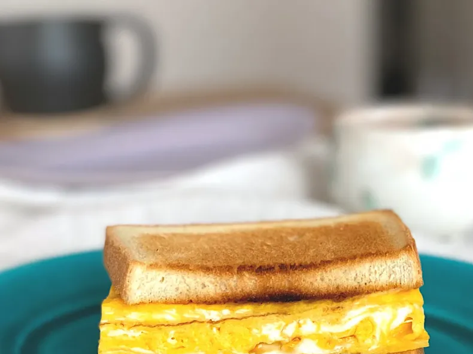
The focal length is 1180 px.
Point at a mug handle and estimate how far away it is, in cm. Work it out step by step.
Pixel: (143, 52)
Opposite edges: (134, 15), (144, 90)
Apparent size = √((144 - 134)² + (90 - 15)²) = 76 px
Real size ≈ 5.9 cm
Distance = focal length · real size / apparent size = 1180 · 5.9 / 76 = 91.6 cm
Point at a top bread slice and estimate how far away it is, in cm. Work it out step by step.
Pixel: (261, 261)
Opposite edges: (106, 265), (417, 256)
Apparent size = √((417 - 106)² + (265 - 256)²) = 311 px
Real size ≈ 11.2 cm
Distance = focal length · real size / apparent size = 1180 · 11.2 / 311 = 42.5 cm
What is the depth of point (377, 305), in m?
0.42
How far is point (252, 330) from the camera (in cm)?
41.3
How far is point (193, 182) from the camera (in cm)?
70.0
